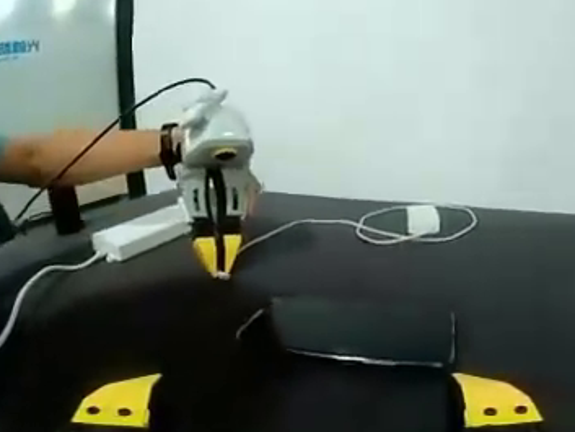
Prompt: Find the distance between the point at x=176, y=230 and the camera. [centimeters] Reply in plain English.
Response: Estimated at 53.2cm.

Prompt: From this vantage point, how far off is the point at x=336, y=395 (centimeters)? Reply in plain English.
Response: The point at x=336, y=395 sits about 19.3cm away.

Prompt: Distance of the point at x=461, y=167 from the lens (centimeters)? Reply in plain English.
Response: It's roughly 55.3cm from the lens.

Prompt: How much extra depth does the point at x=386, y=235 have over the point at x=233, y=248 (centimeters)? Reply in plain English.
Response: It's 7.7cm deeper.

